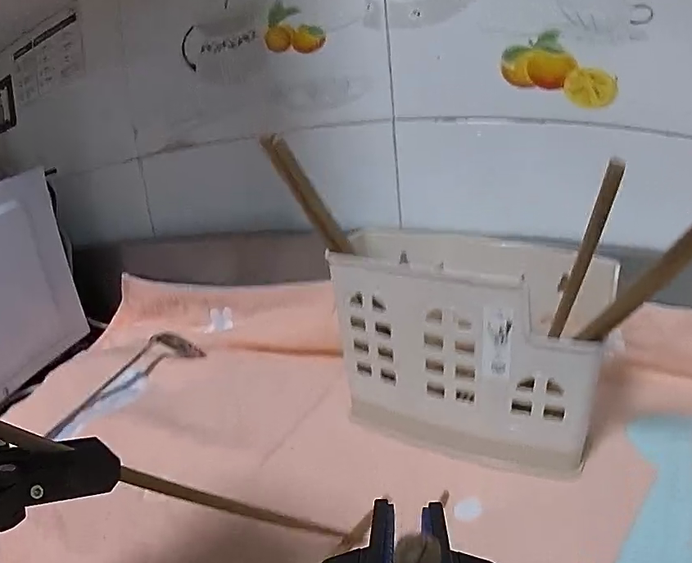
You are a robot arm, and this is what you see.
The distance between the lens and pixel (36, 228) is 54.6 cm.
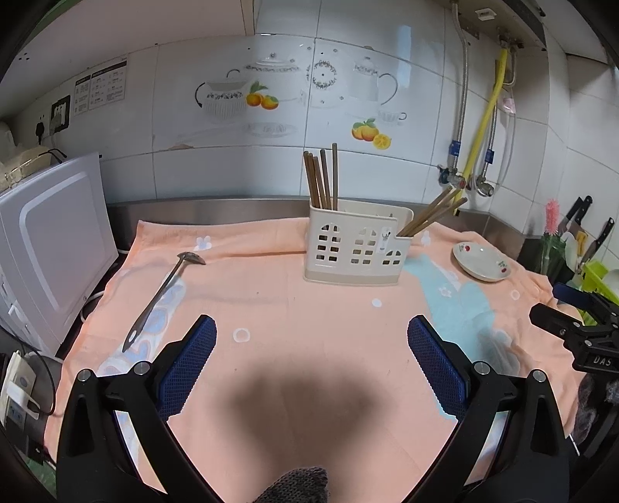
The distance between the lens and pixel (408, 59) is 38.4 cm.
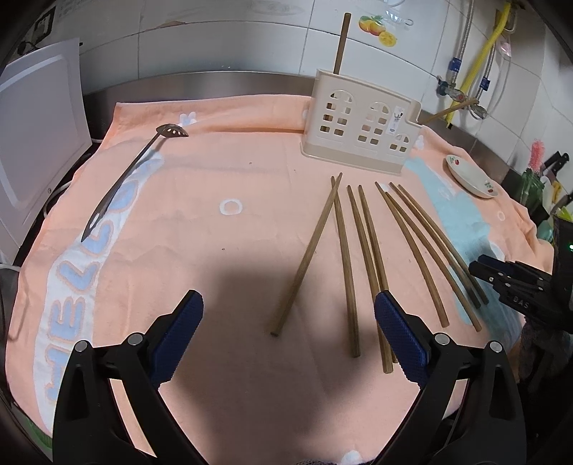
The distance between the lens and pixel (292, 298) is 17.4 cm.
